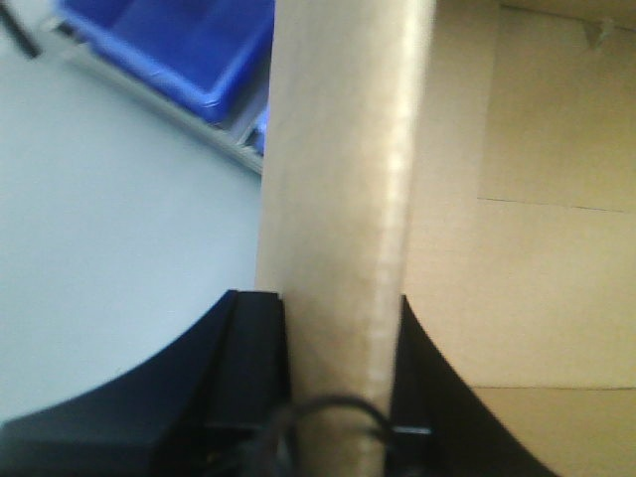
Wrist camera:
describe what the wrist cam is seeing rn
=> A close-up of tan cardboard with a blurry edge running down the middle, dark gripper parts at the bottom, and a pale grey surface with something blue and shiny on the left.
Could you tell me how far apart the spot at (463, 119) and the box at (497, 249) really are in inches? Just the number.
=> 3.6
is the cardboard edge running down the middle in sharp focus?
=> No, it's blurry.
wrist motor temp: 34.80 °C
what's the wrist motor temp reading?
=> 34.80 °C
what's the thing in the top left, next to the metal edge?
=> It's a shiny blue plastic object that looks like part of a bin or tray.
